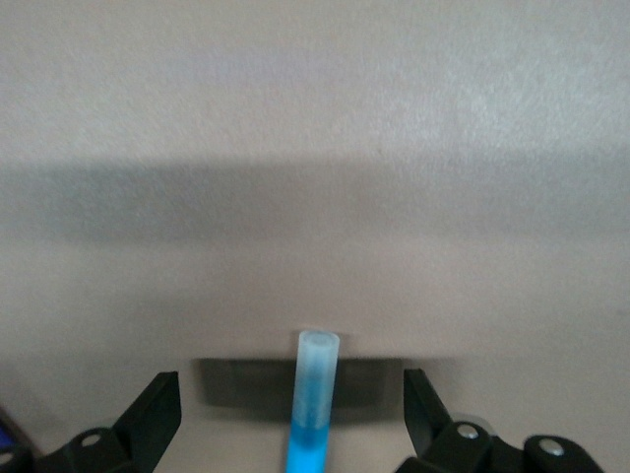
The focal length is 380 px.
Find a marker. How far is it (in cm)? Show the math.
Pixel: (315, 395)
Endpoints: (293, 400), (331, 404)
Apparent size = sqrt((331 - 293)^2 + (404 - 400)^2) = 38 px
Real size ≈ 1.5 cm
Depth = focal length * real size / apparent size = 380 * 1.5 / 38 = 15.0 cm
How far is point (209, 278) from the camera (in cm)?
14.7
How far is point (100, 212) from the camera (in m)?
0.143
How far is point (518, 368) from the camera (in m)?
0.149
